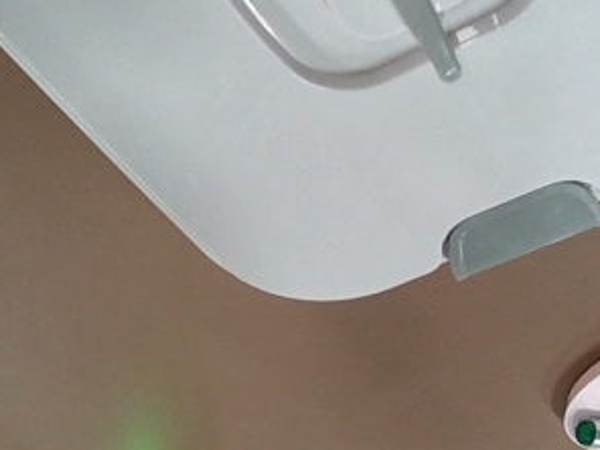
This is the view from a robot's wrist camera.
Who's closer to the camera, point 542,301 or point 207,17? point 207,17
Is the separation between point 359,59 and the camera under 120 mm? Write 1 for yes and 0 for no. 0
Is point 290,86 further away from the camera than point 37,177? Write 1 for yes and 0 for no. 0
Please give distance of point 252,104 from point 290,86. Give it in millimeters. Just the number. 15
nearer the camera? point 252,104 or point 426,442 point 252,104
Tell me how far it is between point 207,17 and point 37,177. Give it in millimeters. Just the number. 263
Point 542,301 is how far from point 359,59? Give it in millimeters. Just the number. 379
